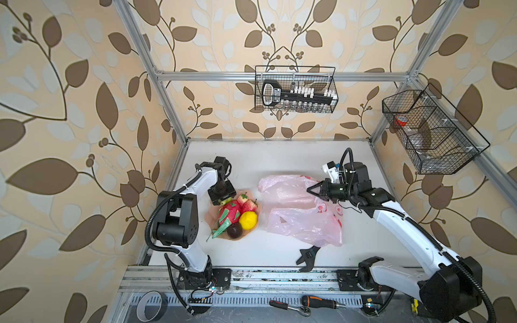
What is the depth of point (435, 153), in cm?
75.7
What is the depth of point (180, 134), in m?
1.21
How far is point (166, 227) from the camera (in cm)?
48.3
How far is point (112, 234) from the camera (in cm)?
70.5
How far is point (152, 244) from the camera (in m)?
0.44
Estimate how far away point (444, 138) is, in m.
0.72
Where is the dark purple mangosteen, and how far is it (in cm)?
(234, 230), 78.4 cm
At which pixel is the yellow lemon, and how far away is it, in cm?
(248, 220), 82.6 cm
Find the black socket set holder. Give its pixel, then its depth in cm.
(273, 94), 85.6 cm
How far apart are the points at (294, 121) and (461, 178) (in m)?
0.75
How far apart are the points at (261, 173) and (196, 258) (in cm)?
55.0
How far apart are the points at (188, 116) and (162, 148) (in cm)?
23.2
